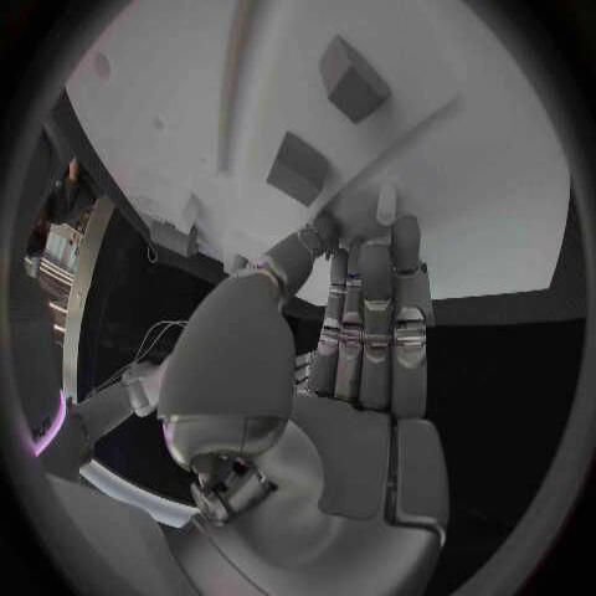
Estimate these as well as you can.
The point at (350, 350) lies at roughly nine centimetres from the camera.
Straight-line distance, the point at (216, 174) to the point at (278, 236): seven centimetres.
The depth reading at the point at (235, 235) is seventeen centimetres.
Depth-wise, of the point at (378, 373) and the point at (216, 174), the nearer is the point at (378, 373).
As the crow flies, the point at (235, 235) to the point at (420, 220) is sixteen centimetres.
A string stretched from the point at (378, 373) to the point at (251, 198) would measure twelve centimetres.
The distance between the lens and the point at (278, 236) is fourteen centimetres.
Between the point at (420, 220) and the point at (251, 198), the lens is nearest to the point at (420, 220).
